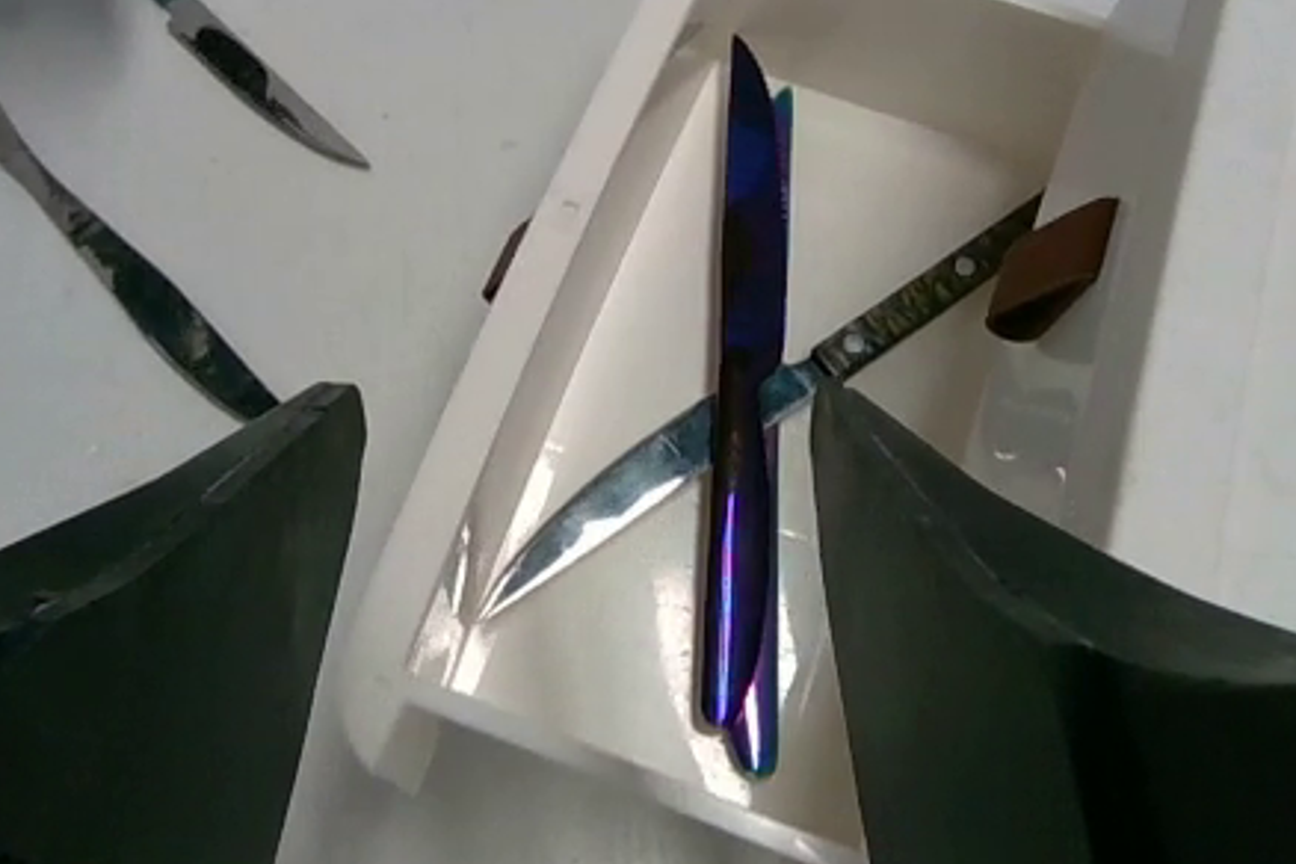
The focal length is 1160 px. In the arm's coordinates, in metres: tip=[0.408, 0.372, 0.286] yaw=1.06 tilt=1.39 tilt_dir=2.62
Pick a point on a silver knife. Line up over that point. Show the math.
Silver knife: at (676, 454)
Where the gripper would land: (537, 673)
Gap right in the image ≈ 0.036 m
Gap up in the image ≈ 0.060 m
Image right, in the arm's axes = (cos(yaw), sin(yaw)) = (cos(1.06), sin(1.06)) = (0.489, 0.872)
Image up, in the arm's axes = (-sin(yaw), cos(yaw)) = (-0.872, 0.489)
Move = gap right × image right + gap up × image up = 0.036 × (0.489, 0.872) + 0.060 × (-0.872, 0.489) = (-0.035, 0.061) m
New position = tip + move = (0.408, 0.372) + (-0.035, 0.061) = (0.373, 0.433) m
Distance to move = √((-0.035)² + 0.061²) = 0.070 m
Already lined up (within 0.02 m)? 0.070 ≥ 0.02, so no
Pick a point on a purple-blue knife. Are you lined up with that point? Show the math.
Purple-blue knife: at (756, 226)
Where the gripper would land: (537, 673)
Gap right in the image ≈ 0.060 m
Gap up in the image ≈ 0.132 m
Image right, in the arm's axes = (cos(yaw), sin(yaw)) = (cos(1.06), sin(1.06)) = (0.489, 0.872)
Image up, in the arm's axes = (-sin(yaw), cos(yaw)) = (-0.872, 0.489)
Move = gap right × image right + gap up × image up = 0.060 × (0.489, 0.872) + 0.132 × (-0.872, 0.489) = (-0.086, 0.117) m
New position = tip + move = (0.408, 0.372) + (-0.086, 0.117) = (0.322, 0.489) m
Distance to move = √((-0.086)² + 0.117²) = 0.145 m
Lined up (within 0.02 m)? 0.145 ≥ 0.02, so no
